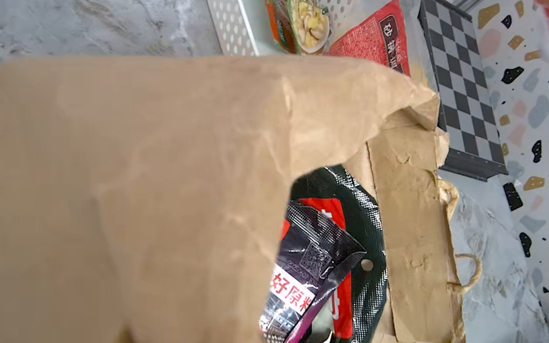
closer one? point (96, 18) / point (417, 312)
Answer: point (417, 312)
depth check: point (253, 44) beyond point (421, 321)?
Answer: yes
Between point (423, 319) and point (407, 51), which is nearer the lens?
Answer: point (423, 319)
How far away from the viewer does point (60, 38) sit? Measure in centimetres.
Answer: 35.8 centimeters
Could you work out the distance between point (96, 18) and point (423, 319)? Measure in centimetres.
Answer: 42.7 centimeters
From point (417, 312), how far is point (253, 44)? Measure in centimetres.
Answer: 28.6 centimeters
